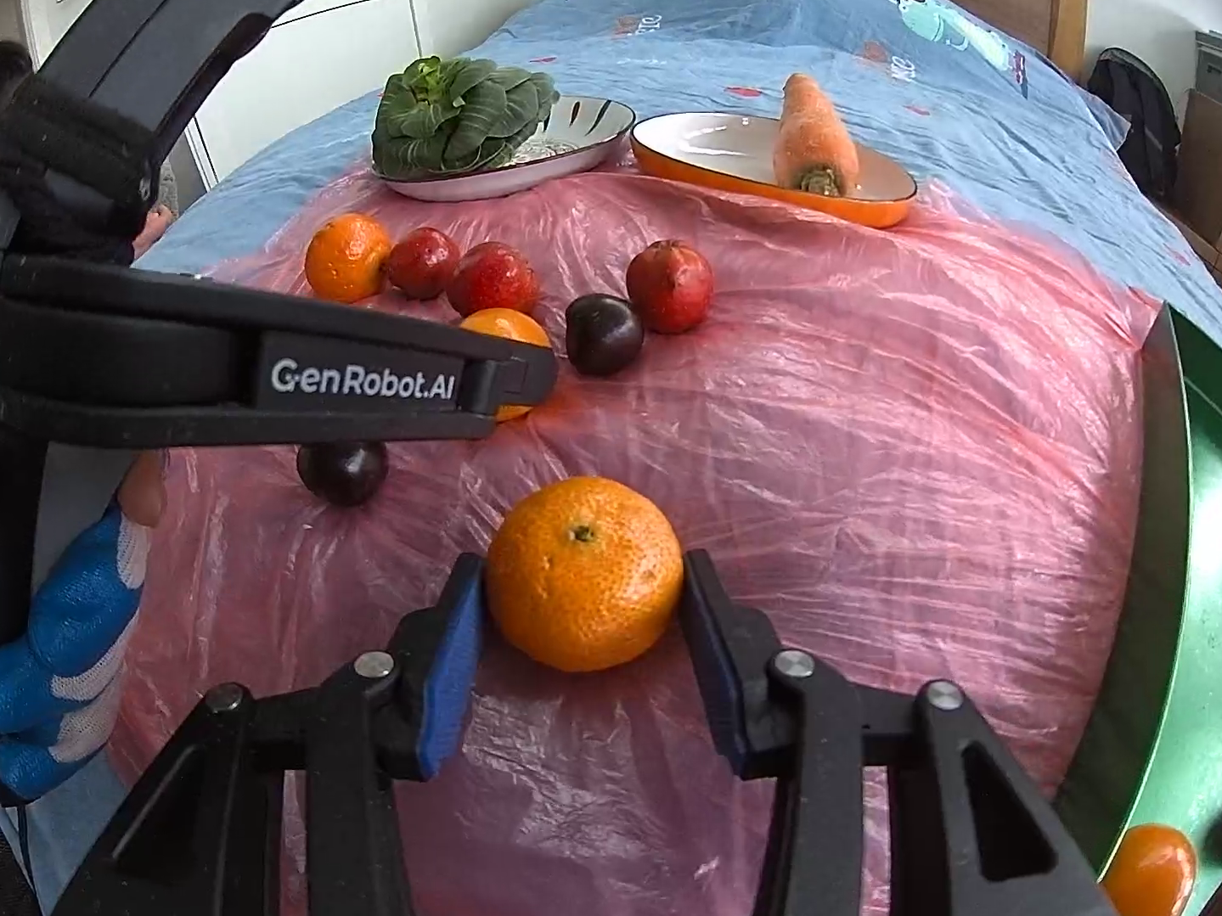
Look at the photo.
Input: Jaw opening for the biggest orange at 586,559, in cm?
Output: 4.0 cm.
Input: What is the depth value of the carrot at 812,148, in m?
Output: 0.220 m.
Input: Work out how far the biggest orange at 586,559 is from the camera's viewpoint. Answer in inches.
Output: 3.9 in.
